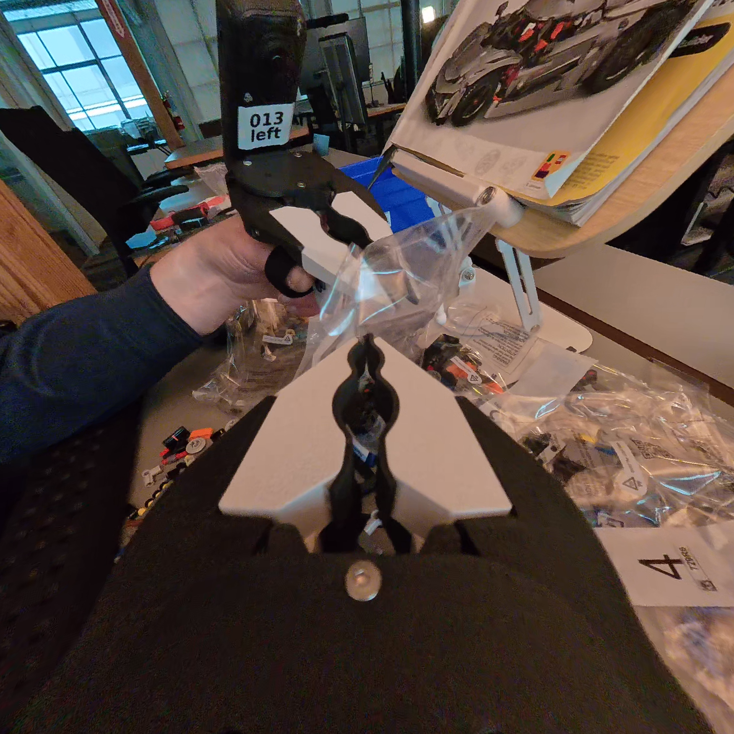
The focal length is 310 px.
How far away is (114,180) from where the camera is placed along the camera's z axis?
1.52 meters

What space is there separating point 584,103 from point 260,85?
18.3cm

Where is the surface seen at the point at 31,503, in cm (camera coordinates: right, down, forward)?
(-30.2, 12.3, 27.7)

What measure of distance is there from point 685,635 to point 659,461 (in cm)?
9.1

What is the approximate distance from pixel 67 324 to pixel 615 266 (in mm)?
638

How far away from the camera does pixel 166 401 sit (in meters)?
0.38

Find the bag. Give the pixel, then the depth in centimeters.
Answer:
[405, 270], 15.6 centimeters

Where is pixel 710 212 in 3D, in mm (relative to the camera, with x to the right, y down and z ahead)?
(1761, -792, 1581)

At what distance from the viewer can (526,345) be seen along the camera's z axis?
0.999 feet

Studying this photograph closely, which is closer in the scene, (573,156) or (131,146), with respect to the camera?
(573,156)

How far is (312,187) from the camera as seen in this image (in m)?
0.21

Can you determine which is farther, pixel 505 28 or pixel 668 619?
pixel 505 28

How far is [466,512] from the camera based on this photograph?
64 millimetres

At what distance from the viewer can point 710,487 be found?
0.18 metres

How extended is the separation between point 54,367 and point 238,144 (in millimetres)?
254

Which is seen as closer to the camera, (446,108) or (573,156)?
(573,156)

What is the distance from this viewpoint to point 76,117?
455.4 cm

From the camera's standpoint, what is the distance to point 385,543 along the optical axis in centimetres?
22.3
